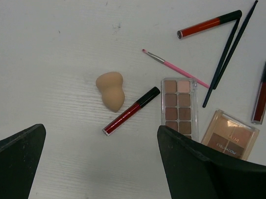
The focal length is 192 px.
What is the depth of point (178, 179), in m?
0.107
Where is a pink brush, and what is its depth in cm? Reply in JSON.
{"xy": [176, 68], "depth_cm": 29.6}
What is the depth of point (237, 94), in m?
0.295
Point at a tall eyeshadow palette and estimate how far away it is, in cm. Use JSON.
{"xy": [178, 106], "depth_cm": 28.9}
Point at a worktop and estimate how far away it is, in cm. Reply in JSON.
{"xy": [27, 45], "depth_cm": 30.1}
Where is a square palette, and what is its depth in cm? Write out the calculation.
Position in the image: (228, 135)
Opposite edges: (208, 125), (252, 145)
Apparent size = sqrt((252 - 208)^2 + (145 - 125)^2) = 48 px
Physical size ≈ 7.3 cm
Depth = focal length * physical size / apparent size = 192 * 7.3 / 48 = 29.2 cm
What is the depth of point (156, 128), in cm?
28.9
